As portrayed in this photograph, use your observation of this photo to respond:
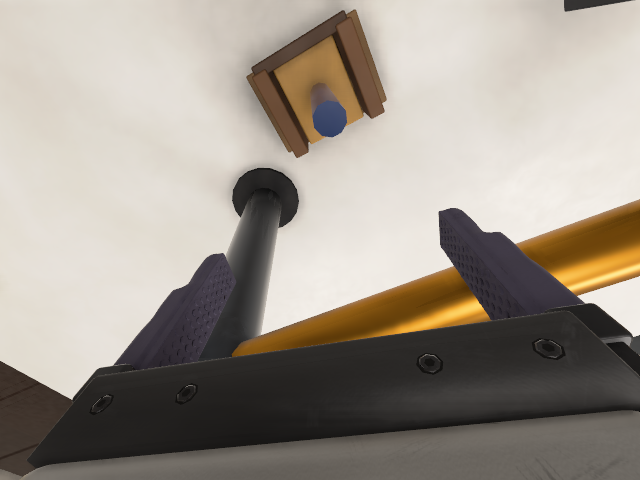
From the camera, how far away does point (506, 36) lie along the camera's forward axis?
34.8 cm

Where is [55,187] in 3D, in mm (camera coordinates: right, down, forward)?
(-385, -76, 424)

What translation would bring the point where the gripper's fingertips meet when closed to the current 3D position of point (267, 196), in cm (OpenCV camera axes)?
(-7.7, -6.4, 24.6)

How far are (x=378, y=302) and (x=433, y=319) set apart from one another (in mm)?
30

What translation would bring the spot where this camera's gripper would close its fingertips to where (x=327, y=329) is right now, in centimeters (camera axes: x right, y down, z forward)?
(-0.1, 4.7, 1.5)

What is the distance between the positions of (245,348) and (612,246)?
0.200 meters

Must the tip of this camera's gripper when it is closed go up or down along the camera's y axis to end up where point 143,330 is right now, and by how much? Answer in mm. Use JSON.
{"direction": "down", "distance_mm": 29}

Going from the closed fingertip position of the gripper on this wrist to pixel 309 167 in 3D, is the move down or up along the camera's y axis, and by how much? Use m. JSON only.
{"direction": "up", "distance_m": 0.110}

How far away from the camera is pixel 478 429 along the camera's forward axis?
0.044 metres

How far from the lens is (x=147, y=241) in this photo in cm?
47.8

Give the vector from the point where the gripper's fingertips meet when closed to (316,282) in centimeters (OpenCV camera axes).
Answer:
(-1.1, 7.4, 38.7)

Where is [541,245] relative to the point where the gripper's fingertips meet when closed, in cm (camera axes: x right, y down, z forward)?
(10.7, -0.2, -0.5)

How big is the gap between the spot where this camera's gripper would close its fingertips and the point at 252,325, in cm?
10.7

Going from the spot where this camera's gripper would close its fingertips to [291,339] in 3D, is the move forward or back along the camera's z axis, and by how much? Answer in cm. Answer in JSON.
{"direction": "forward", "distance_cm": 2.1}

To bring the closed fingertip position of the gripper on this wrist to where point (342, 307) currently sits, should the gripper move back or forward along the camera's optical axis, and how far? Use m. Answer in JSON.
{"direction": "forward", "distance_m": 0.026}

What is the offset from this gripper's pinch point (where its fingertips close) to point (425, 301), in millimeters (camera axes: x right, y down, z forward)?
(51, 28, 2)

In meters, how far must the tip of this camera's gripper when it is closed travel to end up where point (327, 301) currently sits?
0.430

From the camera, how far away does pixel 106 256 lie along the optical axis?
491mm

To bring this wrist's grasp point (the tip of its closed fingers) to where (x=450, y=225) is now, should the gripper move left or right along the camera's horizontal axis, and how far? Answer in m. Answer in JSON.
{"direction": "right", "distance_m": 0.051}

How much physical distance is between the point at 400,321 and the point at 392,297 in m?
0.014
